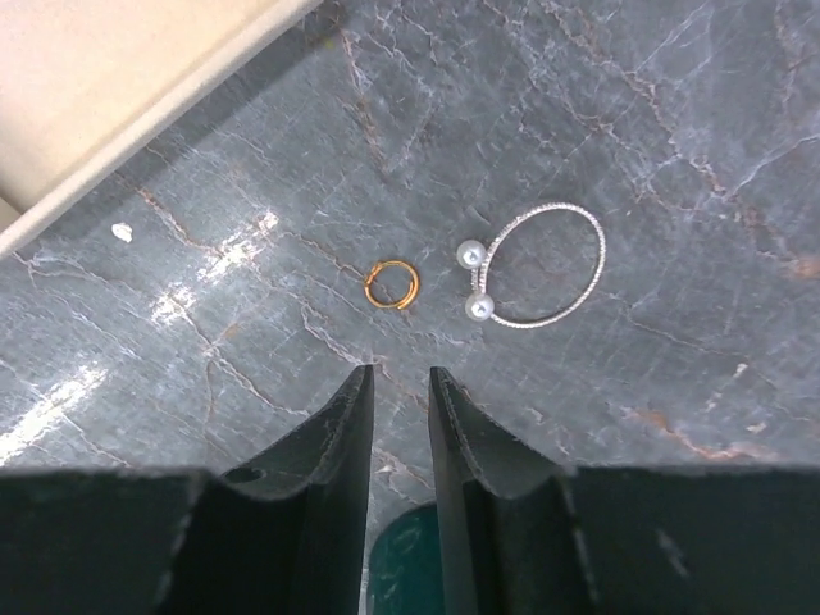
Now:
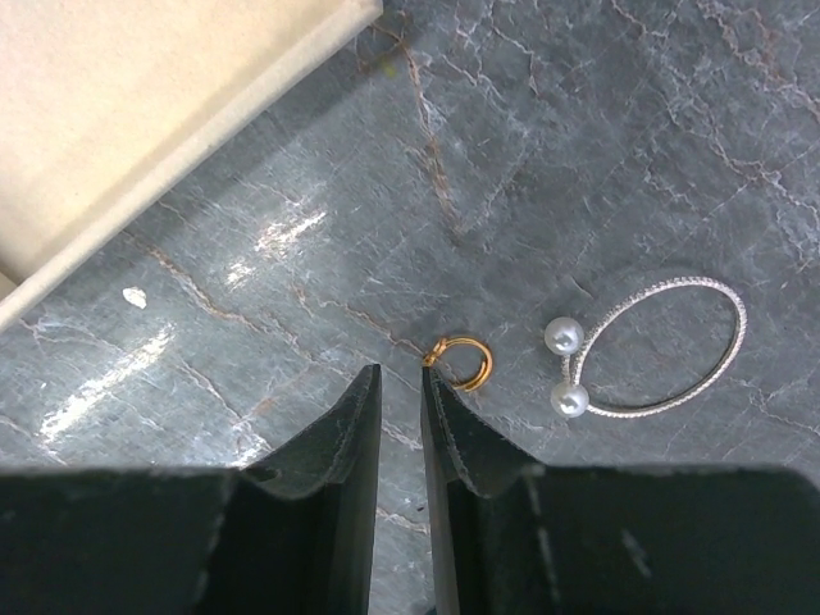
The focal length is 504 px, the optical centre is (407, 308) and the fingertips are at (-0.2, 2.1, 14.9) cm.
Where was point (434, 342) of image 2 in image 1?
[371, 266]
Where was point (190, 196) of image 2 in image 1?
[173, 143]
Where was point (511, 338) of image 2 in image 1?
[432, 261]
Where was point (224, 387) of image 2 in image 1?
[197, 314]
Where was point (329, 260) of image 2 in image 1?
[286, 196]
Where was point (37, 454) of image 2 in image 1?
[20, 389]
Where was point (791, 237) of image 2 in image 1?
[627, 174]
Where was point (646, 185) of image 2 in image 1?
[521, 133]
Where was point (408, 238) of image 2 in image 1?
[347, 177]
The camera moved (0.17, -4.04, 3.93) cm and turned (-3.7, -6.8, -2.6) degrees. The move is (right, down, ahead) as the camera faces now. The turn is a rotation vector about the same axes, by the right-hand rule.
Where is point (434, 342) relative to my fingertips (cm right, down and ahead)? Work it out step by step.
In image 1: (371, 266)
Lens distortion: small
Corrected for the turn = (371, 266) rotated by (3.7, 6.8, 2.6) degrees = (434, 233)
Disparity in y = 233 - 342 = -109 px
Pixels from centre = 233 - 308 = -75 px
Depth = (focal length * move down - pixels from centre * move ahead) / disparity = (504 * (-4.04) - (-75) * 3.93) / (-109) = (-2036.16 - (-294.75)) / (-109) = -1741.41 / (-109) = 16.0 cm
Right of the camera = (x - centre x) * depth / focal length = (434 - 407) * 16.0 / 504 = 0.9 cm
Down from the camera = (y - centre y) * depth / focal length = (342 - 308) * 16.0 / 504 = 1.1 cm
Offset = (right, down, depth) - fingertips = (0.9, 1.1, 16.0) - (-0.2, 2.1, 14.9) = (1.1, -1.0, 1.1) cm
Between the fingers? maybe
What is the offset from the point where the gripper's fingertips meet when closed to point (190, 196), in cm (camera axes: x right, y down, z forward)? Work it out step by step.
In image 1: (173, 143)
Lens distortion: small
Corrected for the turn = (173, 143) rotated by (3.7, 6.8, 2.6) degrees = (246, 106)
Disparity in y = 106 - 196 = -90 px
Pixels from centre = 106 - 308 = -202 px
Depth = (focal length * move down - pixels from centre * move ahead) / disparity = (504 * (-4.04) - (-202) * 3.93) / (-90) = (-2036.16 - (-793.86)) / (-90) = -1242.3 / (-90) = 13.8 cm
Right of the camera = (x - centre x) * depth / focal length = (190 - 407) * 13.8 / 504 = -5.9 cm
Down from the camera = (y - centre y) * depth / focal length = (196 - 308) * 13.8 / 504 = -3.1 cm
Offset = (right, down, depth) - fingertips = (-5.9, -3.1, 13.8) - (-0.2, 2.1, 14.9) = (-5.7, -5.2, -1.1) cm
Between the fingers? no
